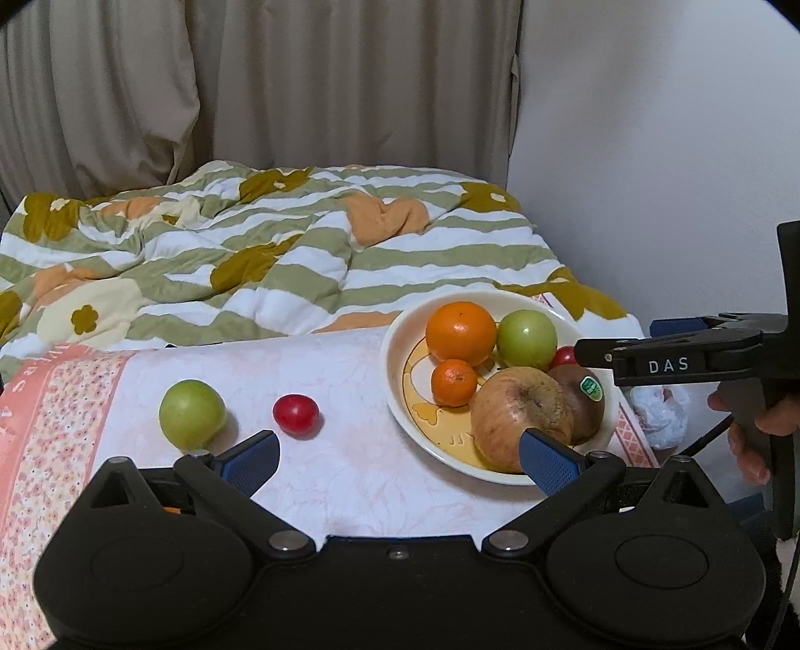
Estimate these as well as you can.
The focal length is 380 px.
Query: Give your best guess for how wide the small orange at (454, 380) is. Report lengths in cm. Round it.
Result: ~3 cm.
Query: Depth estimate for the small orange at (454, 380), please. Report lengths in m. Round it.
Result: ~0.28 m.
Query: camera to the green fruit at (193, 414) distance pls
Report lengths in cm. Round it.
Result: ~23 cm.
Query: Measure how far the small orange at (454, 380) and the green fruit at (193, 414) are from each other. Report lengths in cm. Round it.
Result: ~19 cm.
